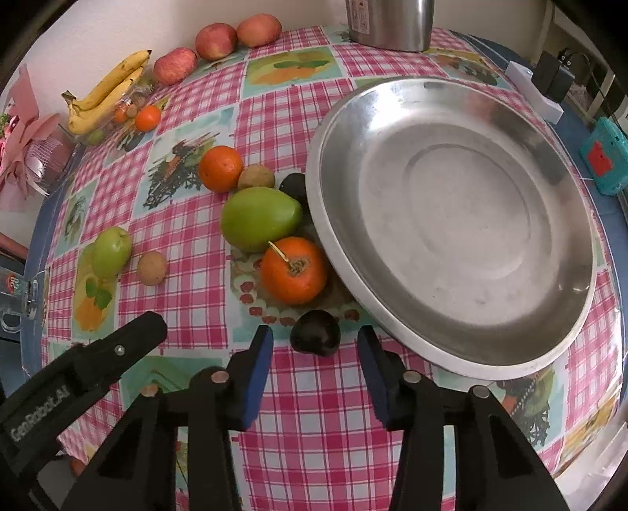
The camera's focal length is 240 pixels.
If a horizontal line swept down the image from its top edge, which would it touch first, the dark fruit at (314, 334) or the orange at (221, 166)? the orange
If the image were flipped top to bottom before planning, on which side, left or right, would the steel bowl at (450, 217) appear? right
